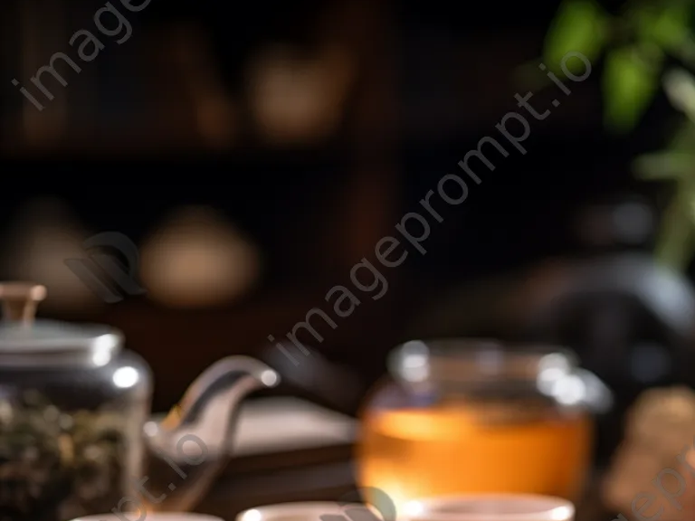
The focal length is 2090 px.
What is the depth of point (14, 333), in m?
0.999
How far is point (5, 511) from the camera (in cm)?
96.5
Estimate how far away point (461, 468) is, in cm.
114.5
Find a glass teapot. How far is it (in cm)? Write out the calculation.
Pixel: (479, 421)
Edge pixels: (360, 431), (607, 408)
Span in the image = √((607 - 360)² + (431 - 408)²) = 248 px
Actual span ≈ 14.0 cm
Distance = focal length × actual span / span in the image = 2090 × 14.0 / 248 = 118.0 cm
